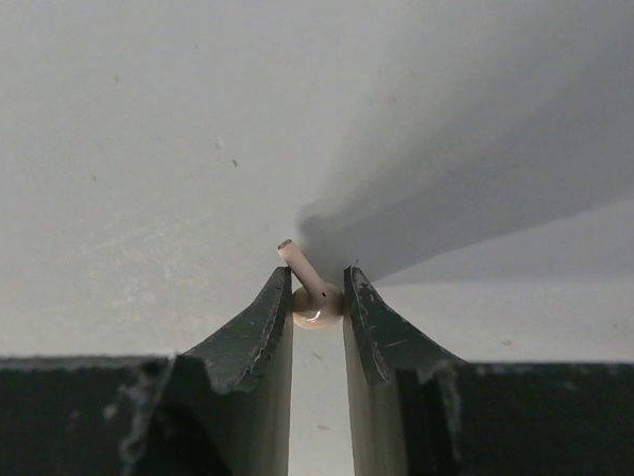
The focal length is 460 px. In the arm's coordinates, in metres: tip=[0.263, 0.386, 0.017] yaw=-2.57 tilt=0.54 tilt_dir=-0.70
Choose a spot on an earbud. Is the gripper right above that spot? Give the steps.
Earbud: pixel (317, 298)
Spot straight below the gripper: (320, 275)
Gap right in the picture ≈ 0.001 m
Gap up in the picture ≈ -0.004 m
Picture right, in the arm's axes = (cos(yaw), sin(yaw)) = (cos(-2.57), sin(-2.57)) = (-0.841, -0.541)
Picture up, in the arm's axes = (-sin(yaw), cos(yaw)) = (0.541, -0.841)
Move = gap right * picture right + gap up * picture up = 0.001 * (-0.841, -0.541) + (-0.004) * (0.541, -0.841) = (-0.003, 0.003) m
Goal = tip + move = (0.263, 0.386) + (-0.003, 0.003) = (0.260, 0.389) m
Length of the move = sqrt((-0.003)^2 + 0.003^2) = 0.004 m
Lined up (within 0.02 m)? 0.004 < 0.02, so yes
